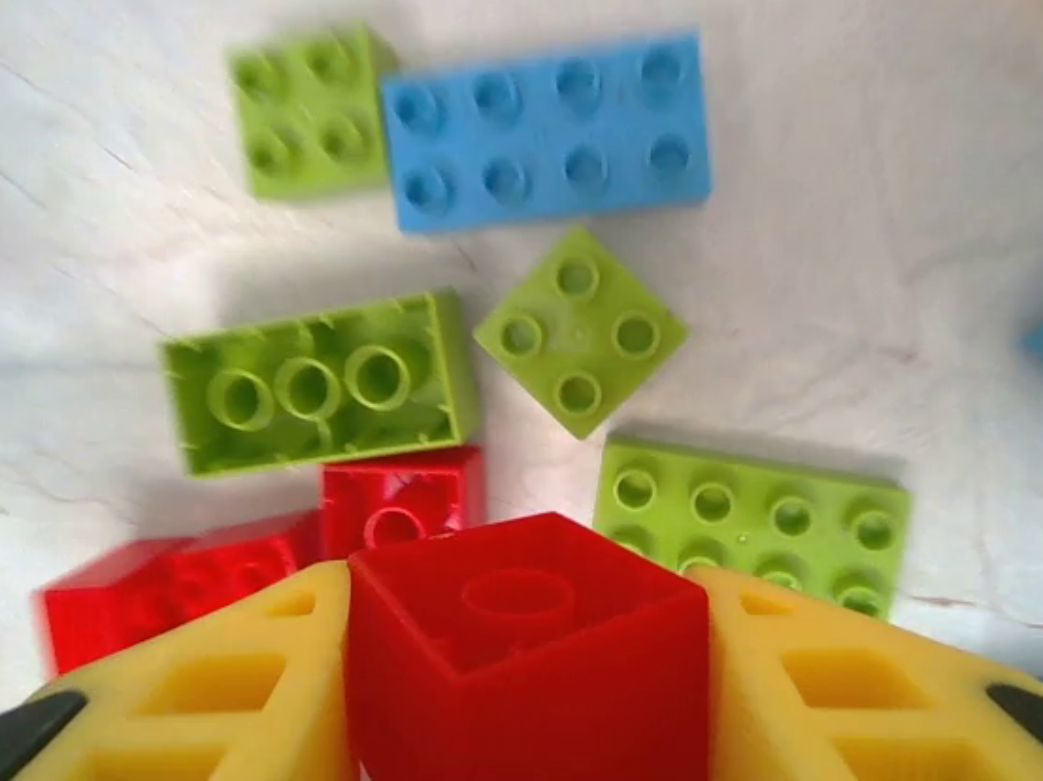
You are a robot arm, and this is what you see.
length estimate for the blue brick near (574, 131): 0.062 m
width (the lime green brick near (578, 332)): 0.031 m
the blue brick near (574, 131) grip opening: 0.031 m
